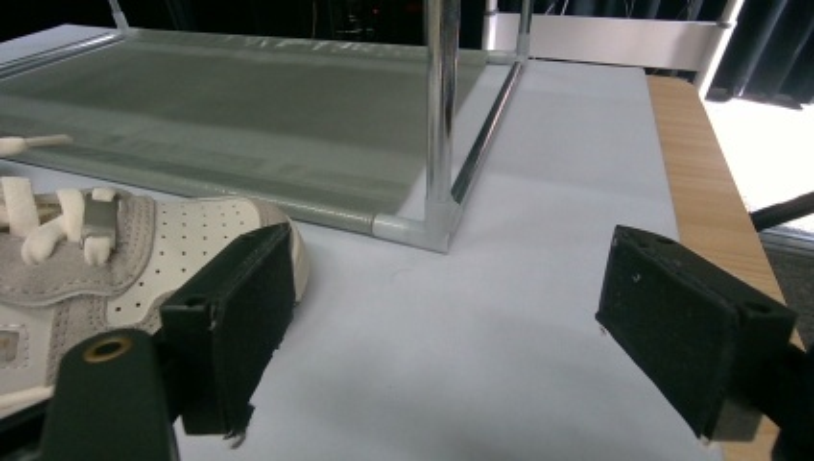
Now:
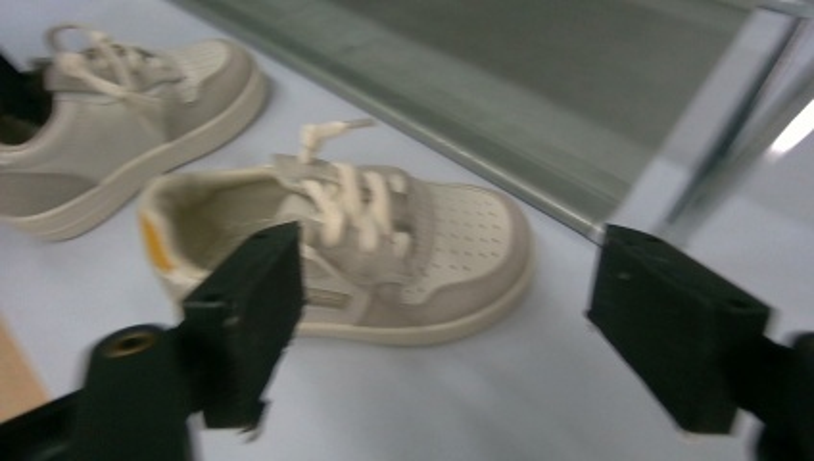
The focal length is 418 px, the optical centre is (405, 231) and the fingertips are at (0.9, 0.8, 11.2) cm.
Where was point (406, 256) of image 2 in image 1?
[105, 263]
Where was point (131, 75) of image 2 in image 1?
out of view
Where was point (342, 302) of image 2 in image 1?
[6, 347]
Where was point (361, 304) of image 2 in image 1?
[43, 343]
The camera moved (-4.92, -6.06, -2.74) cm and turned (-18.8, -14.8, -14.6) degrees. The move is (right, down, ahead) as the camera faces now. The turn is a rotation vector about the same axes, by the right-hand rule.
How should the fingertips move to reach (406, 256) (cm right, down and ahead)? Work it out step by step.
Same point in image 1: (105, 263)
Lens distortion: small
Without the rotation = (105, 263) rotated by (18.8, 14.8, 14.6) degrees = (252, 71)
Parallax in y = 71 - 256 = -185 px
Pixels from centre = 71 - 231 = -160 px
Depth = (focal length * move down - pixels from centre * move ahead) / parallax = (418 * (-6.06) - (-160) * (-2.74)) / (-185) = (-2533.08 - 438.4) / (-185) = -2971.48 / (-185) = 16.1 cm
Right of the camera = (x - centre x) * depth / focal length = (406 - 405) * 16.1 / 418 = 0.0 cm
Down from the camera = (y - centre y) * depth / focal length = (256 - 231) * 16.1 / 418 = 1.0 cm
Offset = (right, down, depth) - fingertips = (0.0, 1.0, 16.1) - (0.9, 0.8, 11.2) = (-0.9, 0.2, 4.9) cm
Would the fingertips close on that exact spot? no
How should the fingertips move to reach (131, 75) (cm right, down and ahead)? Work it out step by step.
Same point in image 1: out of view, so can't triangulate
Depth by eye ~ 20.7 cm
Right of the camera ~ -13.7 cm
Down from the camera ~ -7.8 cm
Offset = (right, down, depth) - fingertips = (-13.7, -7.8, 20.7) - (0.9, 0.8, 11.2) = (-14.6, -8.6, 9.5) cm
Would the fingertips close on that exact spot? no
